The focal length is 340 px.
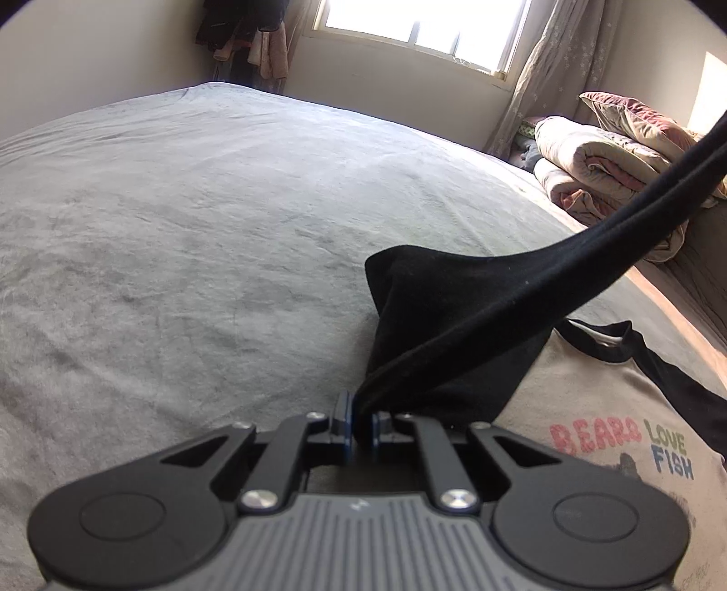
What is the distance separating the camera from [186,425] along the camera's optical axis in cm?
13.3

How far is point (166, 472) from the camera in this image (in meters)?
0.063

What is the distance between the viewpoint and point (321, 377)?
0.176 meters

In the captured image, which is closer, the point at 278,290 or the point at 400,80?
the point at 278,290

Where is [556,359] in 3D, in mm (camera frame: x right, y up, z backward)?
(163, -32, -244)

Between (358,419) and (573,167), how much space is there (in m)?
0.967

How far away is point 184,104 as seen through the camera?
2.529 feet

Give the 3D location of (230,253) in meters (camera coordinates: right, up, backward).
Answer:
(-0.096, 0.050, -0.240)

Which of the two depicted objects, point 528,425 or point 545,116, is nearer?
point 528,425

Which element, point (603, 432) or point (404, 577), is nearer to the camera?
point (404, 577)

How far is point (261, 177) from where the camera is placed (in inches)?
14.76

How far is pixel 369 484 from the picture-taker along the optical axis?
134 millimetres

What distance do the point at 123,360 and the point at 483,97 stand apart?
8.089ft

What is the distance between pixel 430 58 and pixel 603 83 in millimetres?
1242

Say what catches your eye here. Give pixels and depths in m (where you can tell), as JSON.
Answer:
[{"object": "beige T-shirt", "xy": [604, 409], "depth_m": 0.212}, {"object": "grey bed", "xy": [204, 218], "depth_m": 0.272}, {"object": "black garment", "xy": [458, 309]}]

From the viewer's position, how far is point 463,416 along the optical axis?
0.171m

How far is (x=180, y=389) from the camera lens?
0.146m

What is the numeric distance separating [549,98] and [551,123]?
43.12 inches
